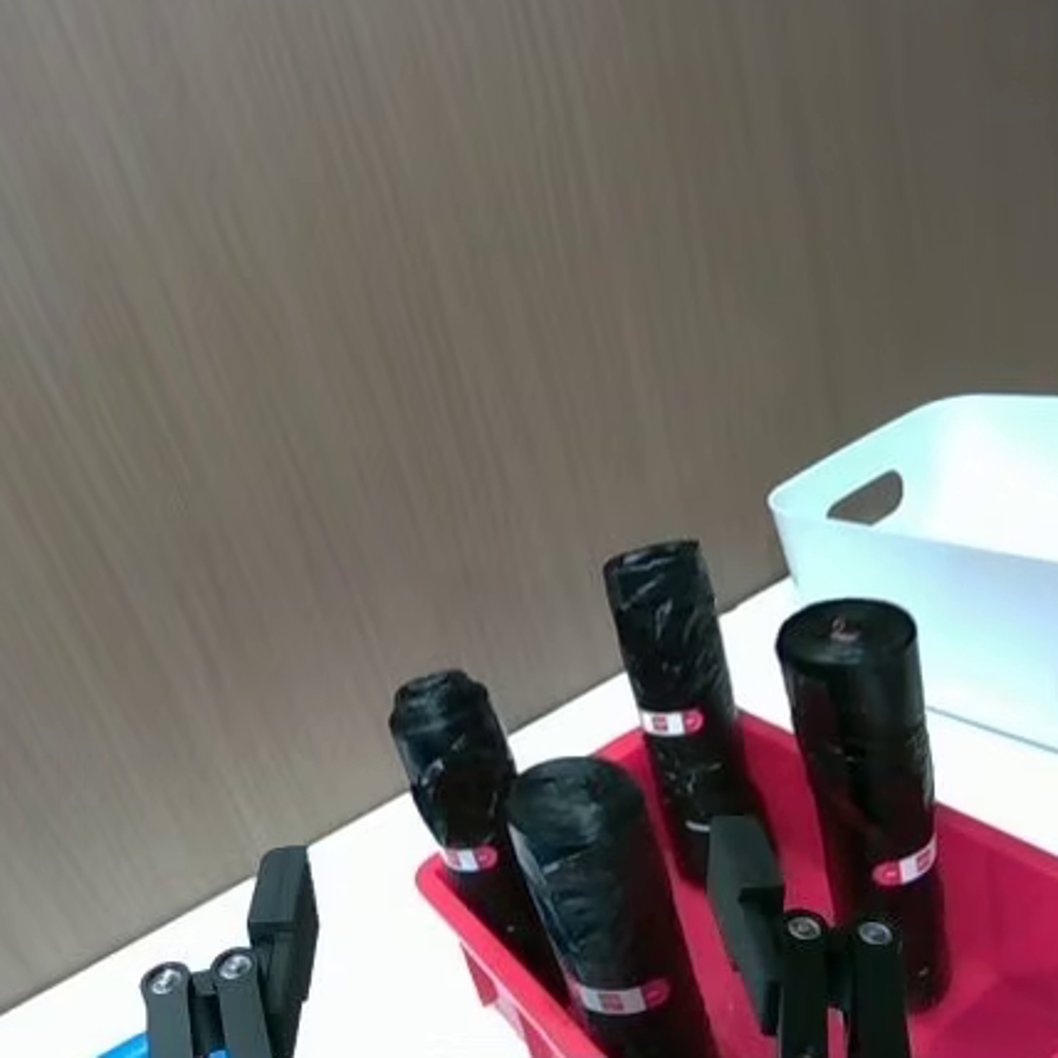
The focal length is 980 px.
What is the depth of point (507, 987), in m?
0.354
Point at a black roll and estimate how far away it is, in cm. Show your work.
Pixel: (592, 856)
Edges: (553, 943), (673, 905)
Apparent size = √((673 - 553)² + (943 - 905)²) = 126 px
True size ≈ 3.9 cm
Depth = focal length × true size / apparent size = 980 × 3.9 / 126 = 30.3 cm
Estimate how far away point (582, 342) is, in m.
0.607
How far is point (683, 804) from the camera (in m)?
0.446
